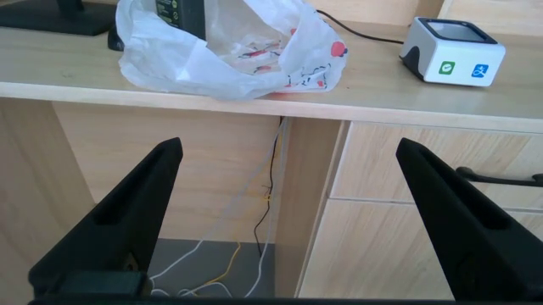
> Next, the distance between point (473, 101) and point (503, 112).
[A] 3.7 centimeters
[B] 2.3 centimeters
A
> I need to know which is nearer the camera, point (250, 195) or point (473, 101).
[A] point (250, 195)
[B] point (473, 101)
B
> Estimate the camera's range to point (385, 214).
[A] 153.2 centimeters
[B] 41.3 centimeters
[C] 79.6 centimeters
[D] 294.8 centimeters
B
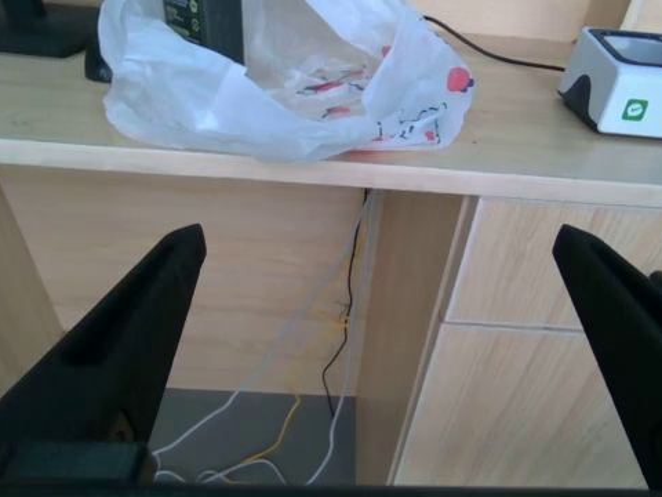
> Next, the distance between point (371, 314) and point (647, 308).
[A] 75.7 centimeters
[B] 44.0 centimeters
A
> I need to know which is nearer the camera, point (366, 323) or point (637, 173).
[A] point (637, 173)
[B] point (366, 323)
A
> Estimate the camera's range to point (364, 381).
[A] 19.4 centimeters
[B] 89.6 centimeters
[C] 41.7 centimeters
B
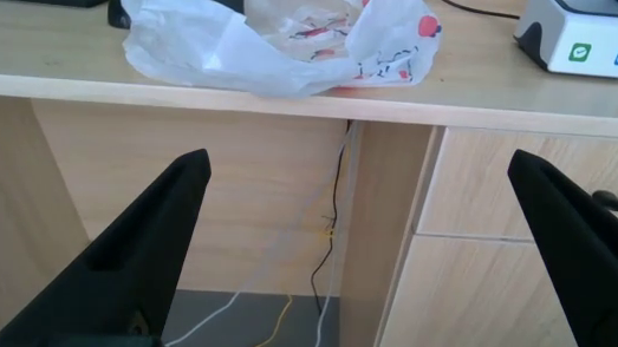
> Next, the distance between point (30, 223) and point (391, 230).
[A] 18.8 centimeters
[B] 38.1 centimeters
[C] 157.1 centimeters
[D] 77.4 centimeters
D
> I need to know which is nearer the camera, point (30, 223) or point (364, 296).
[A] point (30, 223)
[B] point (364, 296)
B
> Estimate the camera's range to point (101, 146).
[A] 316.5 centimeters
[B] 45.0 centimeters
[C] 165.1 centimeters
[D] 86.2 centimeters
D
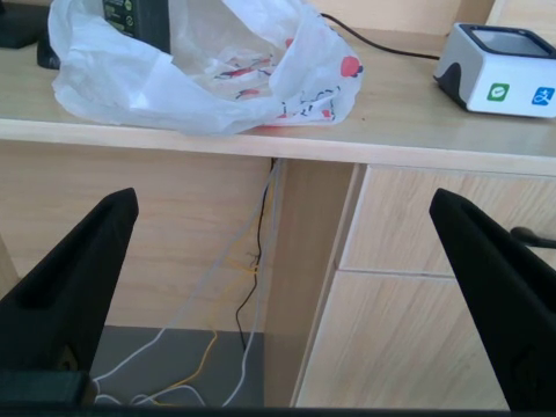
> Next, the distance between point (448, 397) and point (122, 350).
[A] 163.3 centimeters
[B] 84.5 centimeters
[C] 315.8 centimeters
B
> I need to know which is nearer the camera, point (418, 48) or point (161, 308).
[A] point (418, 48)
[B] point (161, 308)
A
> Estimate the camera's range to point (122, 350).
[A] 145.9 centimeters
[B] 72.2 centimeters
[C] 102.7 centimeters
C
